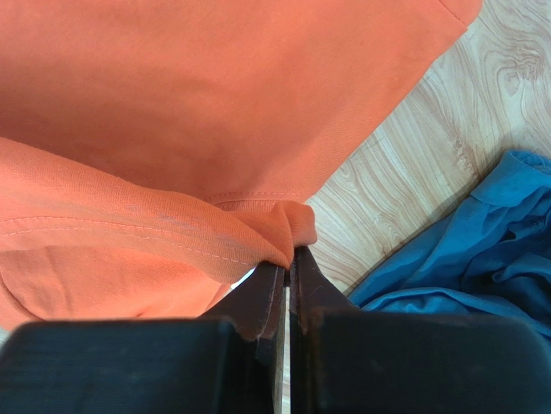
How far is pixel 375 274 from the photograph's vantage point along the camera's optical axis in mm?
286

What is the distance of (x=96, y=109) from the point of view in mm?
172

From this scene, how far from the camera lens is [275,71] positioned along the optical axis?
0.590 ft

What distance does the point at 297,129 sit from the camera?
196 millimetres

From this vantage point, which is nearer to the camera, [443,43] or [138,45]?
[138,45]

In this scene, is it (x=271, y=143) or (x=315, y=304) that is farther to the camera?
(x=271, y=143)

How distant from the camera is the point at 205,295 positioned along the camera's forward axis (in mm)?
229

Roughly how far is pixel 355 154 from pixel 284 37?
0.083m

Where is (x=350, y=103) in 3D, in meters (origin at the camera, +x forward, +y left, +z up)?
(0.192, -0.040, 0.054)

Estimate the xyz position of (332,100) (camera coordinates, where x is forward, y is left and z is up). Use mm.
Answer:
(190, -30, 55)

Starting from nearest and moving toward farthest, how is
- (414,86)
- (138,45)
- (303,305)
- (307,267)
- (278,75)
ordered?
(303,305), (307,267), (138,45), (278,75), (414,86)

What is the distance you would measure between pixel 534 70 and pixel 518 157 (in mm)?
55

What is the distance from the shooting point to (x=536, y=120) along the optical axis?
245 mm

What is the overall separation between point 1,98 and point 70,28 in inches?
1.72

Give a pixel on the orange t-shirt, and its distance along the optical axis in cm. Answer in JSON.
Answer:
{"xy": [139, 121], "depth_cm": 18.0}

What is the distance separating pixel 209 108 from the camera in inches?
7.22

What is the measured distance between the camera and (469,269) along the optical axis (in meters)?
0.276

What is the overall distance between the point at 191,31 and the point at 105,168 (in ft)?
0.260
